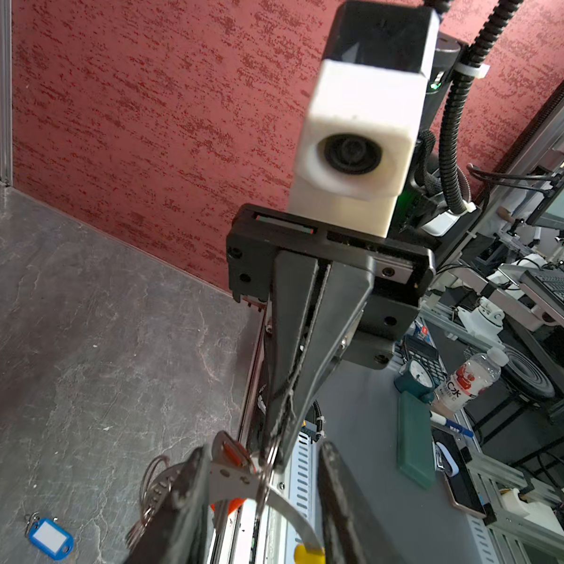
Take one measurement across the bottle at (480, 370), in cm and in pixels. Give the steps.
Physical size: about 18.7 cm
Edge pixels: (438, 405), (504, 352)
Size in pixels = sqrt((504 - 438)^2 + (405 - 352)^2) = 85 px
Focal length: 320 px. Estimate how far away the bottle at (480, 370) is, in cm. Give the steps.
Distance from the camera = focal length * physical size / size in pixels = 320 * 18.7 / 85 = 70.4 cm
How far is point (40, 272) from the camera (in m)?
0.594
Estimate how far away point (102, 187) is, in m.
0.776
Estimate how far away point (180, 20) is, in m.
0.588
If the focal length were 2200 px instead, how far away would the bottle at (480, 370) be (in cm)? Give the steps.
Distance from the camera = focal length * physical size / size in pixels = 2200 * 18.7 / 85 = 484.0 cm
